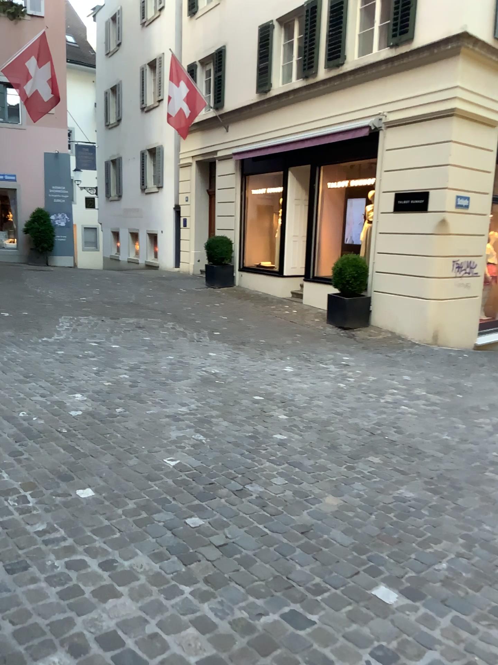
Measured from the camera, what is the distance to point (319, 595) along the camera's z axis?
7.09 feet

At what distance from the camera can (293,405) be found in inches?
194

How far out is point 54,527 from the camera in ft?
7.99

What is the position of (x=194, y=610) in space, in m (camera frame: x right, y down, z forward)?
(-0.19, 1.02, 1.98)

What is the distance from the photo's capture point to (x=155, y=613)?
1.94m

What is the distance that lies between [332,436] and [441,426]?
118 cm

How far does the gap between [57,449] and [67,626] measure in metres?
1.61

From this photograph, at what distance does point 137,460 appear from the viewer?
3273 mm

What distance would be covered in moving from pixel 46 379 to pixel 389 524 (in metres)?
3.26

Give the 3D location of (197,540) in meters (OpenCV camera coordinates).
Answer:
(-0.23, 0.96, 2.45)

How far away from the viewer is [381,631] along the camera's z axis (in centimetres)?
199

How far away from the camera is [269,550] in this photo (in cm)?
244

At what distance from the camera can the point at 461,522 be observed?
295 centimetres

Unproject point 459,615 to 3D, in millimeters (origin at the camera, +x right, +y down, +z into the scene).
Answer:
(815, 1120, 2129)

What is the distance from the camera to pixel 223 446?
368 centimetres

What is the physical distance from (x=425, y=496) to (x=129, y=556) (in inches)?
71.5
